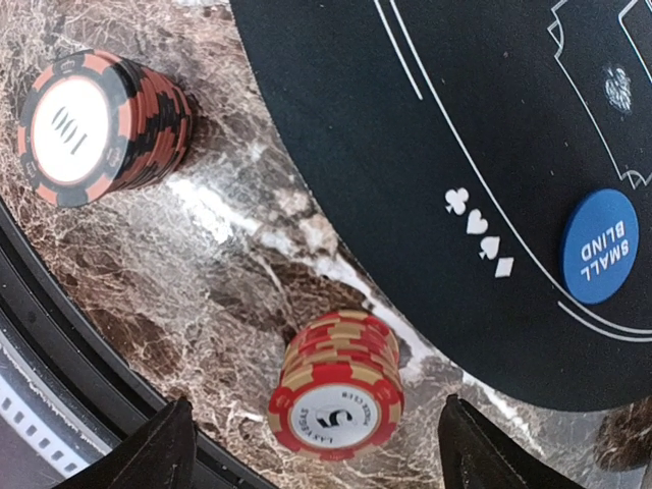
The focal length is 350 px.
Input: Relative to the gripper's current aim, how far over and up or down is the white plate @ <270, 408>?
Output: no white plate visible
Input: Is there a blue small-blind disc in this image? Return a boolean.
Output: true
